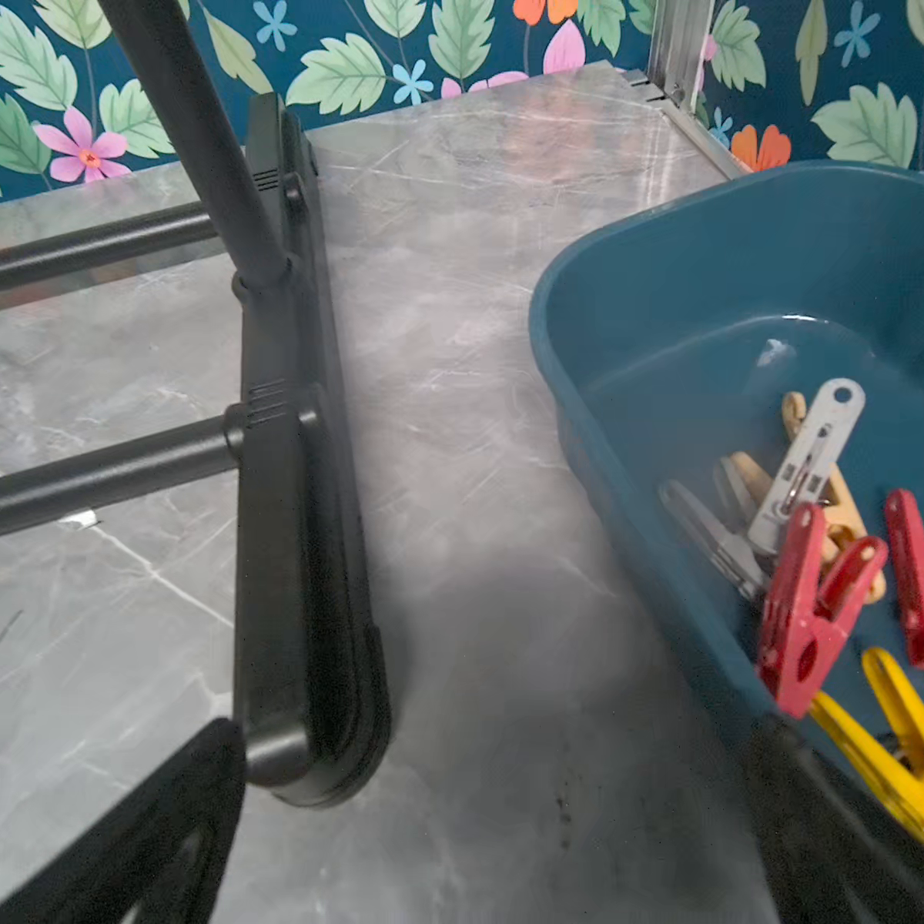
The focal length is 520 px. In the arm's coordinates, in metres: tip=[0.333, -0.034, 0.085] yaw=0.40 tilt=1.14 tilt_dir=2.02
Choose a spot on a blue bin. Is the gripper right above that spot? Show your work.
Blue bin: at (547, 320)
Where the gripper would land: (510, 797)
Error right in the picture ≈ 0.021 m
Error up in the picture ≈ 0.121 m
Picture right, in the arm's axes = (cos(yaw), sin(yaw)) = (cos(0.40), sin(0.40)) = (0.921, 0.389)
Picture up, in the arm's axes = (-sin(yaw), cos(yaw)) = (-0.389, 0.921)
Move = error right × picture right + error up × picture up = 0.021 × (0.921, 0.389) + 0.121 × (-0.389, 0.921) = (-0.028, 0.120) m
New position = tip + move = (0.333, -0.034) + (-0.028, 0.120) = (0.305, 0.086) m
Length of the move = √((-0.028)² + 0.120²) = 0.123 m
Lined up (within 0.02 m)? 0.123 ≥ 0.02, so no
